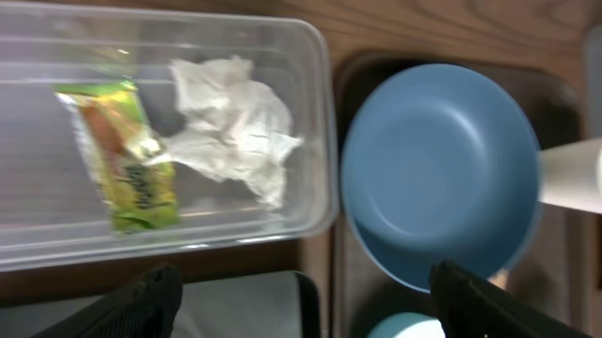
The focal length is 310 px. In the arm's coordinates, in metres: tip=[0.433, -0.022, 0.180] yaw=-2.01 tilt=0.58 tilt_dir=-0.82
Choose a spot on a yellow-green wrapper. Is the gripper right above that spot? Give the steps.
Yellow-green wrapper: pixel (119, 146)
Going straight down, the gripper lands at: (253, 221)
Error right in the picture: about -0.097 m
Error up in the picture: about 0.056 m
Picture right, in the arm's axes = (cos(yaw), sin(yaw)) = (cos(-2.01), sin(-2.01)) = (-0.425, -0.905)
Picture up, in the arm's axes = (-sin(yaw), cos(yaw)) = (0.905, -0.425)
Move = error right * picture right + error up * picture up = -0.097 * (-0.425, -0.905) + 0.056 * (0.905, -0.425) = (0.092, 0.064) m
Target = tip + move = (0.433, -0.022) + (0.092, 0.064) = (0.525, 0.042) m
Distance to move = sqrt(0.092^2 + 0.064^2) = 0.112 m
Lined up (within 0.02 m)? 0.112 >= 0.02, so no
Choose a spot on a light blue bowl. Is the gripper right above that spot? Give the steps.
Light blue bowl: pixel (439, 169)
Going straight down, the gripper lands at: (253, 221)
Error right in the picture: about 0.190 m
Error up in the picture: about 0.052 m
Picture right, in the arm's axes = (cos(yaw), sin(yaw)) = (cos(-2.01), sin(-2.01)) = (-0.425, -0.905)
Picture up, in the arm's axes = (-sin(yaw), cos(yaw)) = (0.905, -0.425)
Move = error right * picture right + error up * picture up = 0.190 * (-0.425, -0.905) + 0.052 * (0.905, -0.425) = (-0.034, -0.194) m
Target = tip + move = (0.433, -0.022) + (-0.034, -0.194) = (0.399, -0.216) m
Distance to move = sqrt((-0.034)^2 + (-0.194)^2) = 0.197 m
Lined up (within 0.02 m)? 0.197 >= 0.02, so no
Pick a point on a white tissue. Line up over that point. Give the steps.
White tissue: pixel (235, 144)
Going straight down, the gripper lands at: (253, 221)
Error right in the picture: about -0.019 m
Error up in the picture: about 0.063 m
Picture right, in the arm's axes = (cos(yaw), sin(yaw)) = (cos(-2.01), sin(-2.01)) = (-0.425, -0.905)
Picture up, in the arm's axes = (-sin(yaw), cos(yaw)) = (0.905, -0.425)
Move = error right * picture right + error up * picture up = -0.019 * (-0.425, -0.905) + 0.063 * (0.905, -0.425) = (0.065, -0.010) m
Target = tip + move = (0.433, -0.022) + (0.065, -0.010) = (0.498, -0.032) m
Distance to move = sqrt(0.065^2 + (-0.010)^2) = 0.066 m
Lined up before moving (within 0.02 m)? 0.066 >= 0.02, so no
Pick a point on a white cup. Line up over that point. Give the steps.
White cup: pixel (571, 161)
Going straight down, the gripper lands at: (253, 221)
Error right in the picture: about 0.292 m
Error up in the picture: about 0.059 m
Picture right, in the arm's axes = (cos(yaw), sin(yaw)) = (cos(-2.01), sin(-2.01)) = (-0.425, -0.905)
Picture up, in the arm's axes = (-sin(yaw), cos(yaw)) = (0.905, -0.425)
Move = error right * picture right + error up * picture up = 0.292 * (-0.425, -0.905) + 0.059 * (0.905, -0.425) = (-0.071, -0.289) m
Target = tip + move = (0.433, -0.022) + (-0.071, -0.289) = (0.362, -0.311) m
Distance to move = sqrt((-0.071)^2 + (-0.289)^2) = 0.298 m
Lined up before moving (within 0.02 m)? 0.298 >= 0.02, so no
